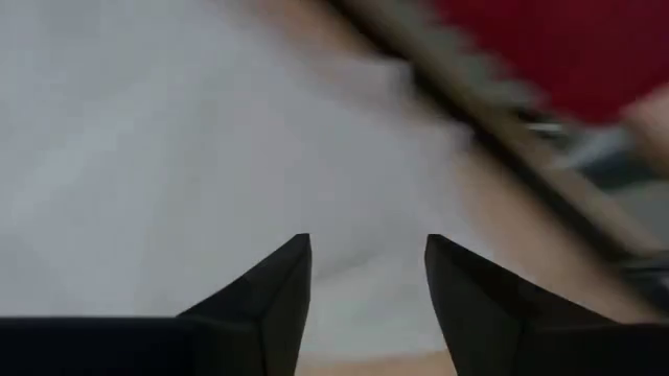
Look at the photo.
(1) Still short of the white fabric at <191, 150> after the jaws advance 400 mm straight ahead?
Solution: no
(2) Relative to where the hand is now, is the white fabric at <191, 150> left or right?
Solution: Left for the white fabric at <191, 150>.
